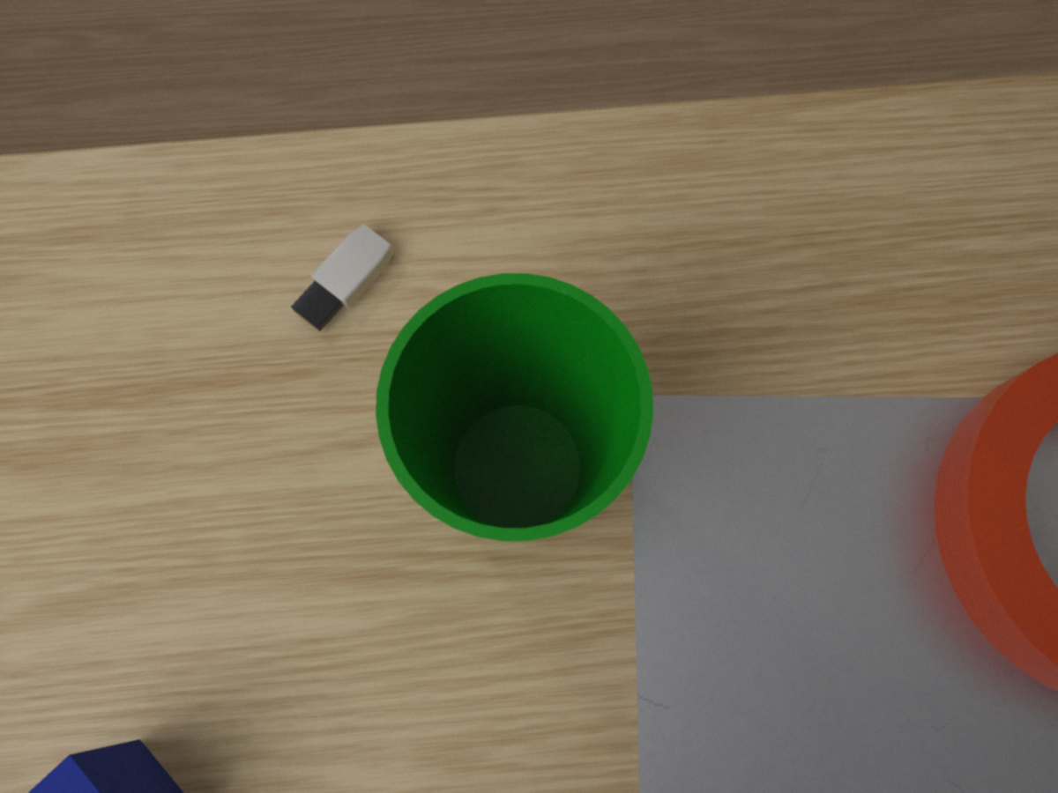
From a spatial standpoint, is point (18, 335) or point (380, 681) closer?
point (380, 681)

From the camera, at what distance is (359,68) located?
1317 mm

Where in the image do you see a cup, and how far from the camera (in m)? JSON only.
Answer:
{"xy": [514, 407], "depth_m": 0.308}

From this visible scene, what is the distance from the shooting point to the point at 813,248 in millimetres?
328

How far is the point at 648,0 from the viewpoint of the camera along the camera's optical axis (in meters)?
1.348

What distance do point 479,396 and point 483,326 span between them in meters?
0.045

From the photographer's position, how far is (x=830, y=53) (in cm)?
132.7

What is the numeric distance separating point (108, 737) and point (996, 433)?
281 mm

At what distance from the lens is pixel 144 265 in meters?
0.325

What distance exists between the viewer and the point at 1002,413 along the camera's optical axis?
0.287m

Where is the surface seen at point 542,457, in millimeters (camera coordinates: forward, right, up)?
(304, 4, -20)

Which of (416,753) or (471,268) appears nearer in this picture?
(416,753)

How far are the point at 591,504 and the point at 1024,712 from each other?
0.167m

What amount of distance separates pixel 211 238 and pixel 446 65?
1071 mm

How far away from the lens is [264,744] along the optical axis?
11.21 inches

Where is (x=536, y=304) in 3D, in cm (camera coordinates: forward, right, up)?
(24.2, 0.2, 2.3)

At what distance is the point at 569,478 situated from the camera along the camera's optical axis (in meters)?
0.302

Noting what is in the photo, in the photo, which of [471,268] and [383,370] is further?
[471,268]
